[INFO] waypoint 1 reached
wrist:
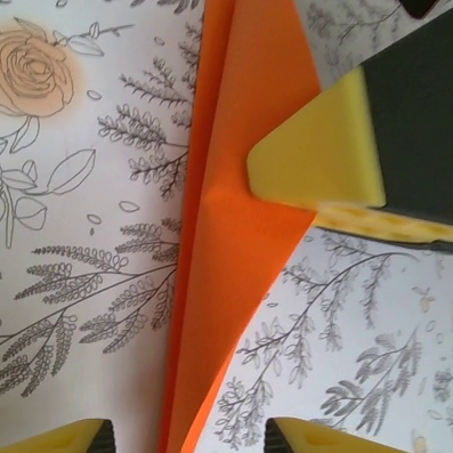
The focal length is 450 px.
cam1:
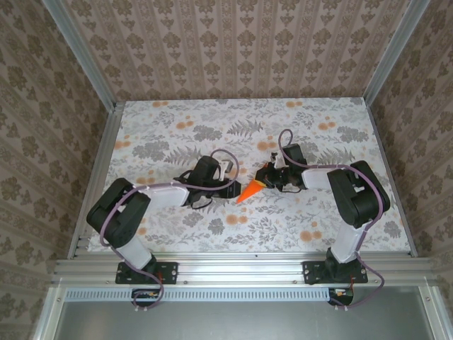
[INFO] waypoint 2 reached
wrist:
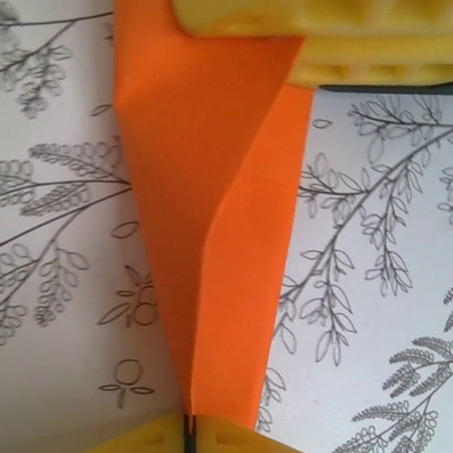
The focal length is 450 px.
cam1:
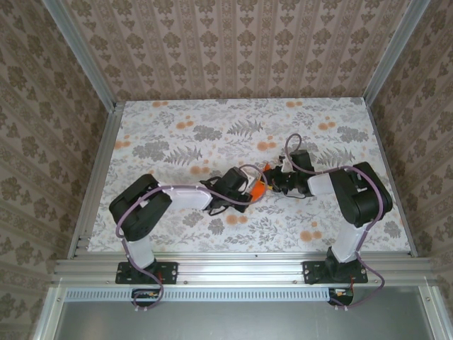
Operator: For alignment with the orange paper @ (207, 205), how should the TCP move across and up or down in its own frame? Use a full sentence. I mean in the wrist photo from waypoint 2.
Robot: Lining up the fingers on the orange paper @ (207, 205) means moving them 3 mm to the right and 44 mm up.
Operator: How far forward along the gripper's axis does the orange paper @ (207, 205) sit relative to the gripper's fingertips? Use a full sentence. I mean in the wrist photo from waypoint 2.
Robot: The orange paper @ (207, 205) lies ahead of the gripper tips, along the gripper axis, by 20 mm.
